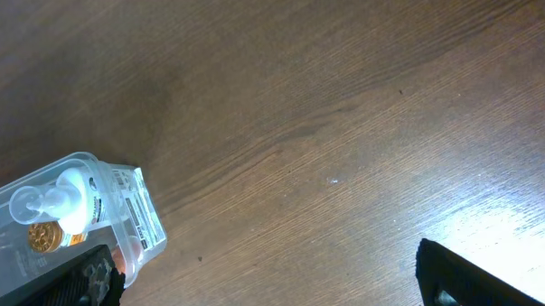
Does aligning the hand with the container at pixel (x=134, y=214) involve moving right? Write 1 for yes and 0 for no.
0
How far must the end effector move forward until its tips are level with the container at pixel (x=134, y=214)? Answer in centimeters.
The container at pixel (x=134, y=214): 18 cm.
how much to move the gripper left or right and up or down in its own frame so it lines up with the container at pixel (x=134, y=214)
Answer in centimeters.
Move the gripper 12 cm to the left and 11 cm down.
